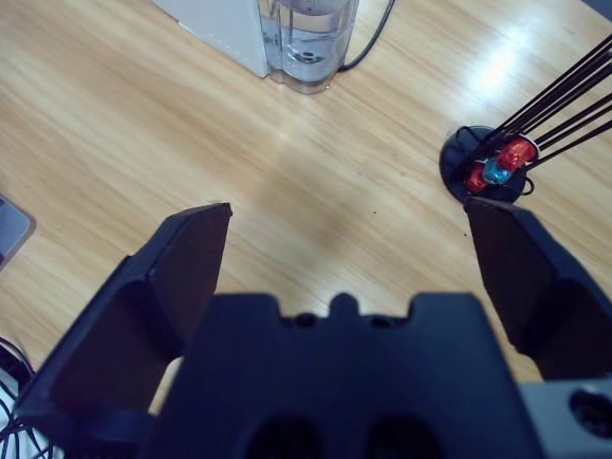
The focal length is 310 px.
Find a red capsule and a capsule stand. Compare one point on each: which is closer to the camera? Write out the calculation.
Red capsule: pixel (520, 151), depth ≈ 29.1 cm
Capsule stand: pixel (459, 147), depth ≈ 38.5 cm
Depths: 29.1 < 38.5
Answer: red capsule
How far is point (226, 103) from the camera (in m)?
0.365
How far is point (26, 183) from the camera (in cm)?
31.8
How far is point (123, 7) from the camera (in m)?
0.370
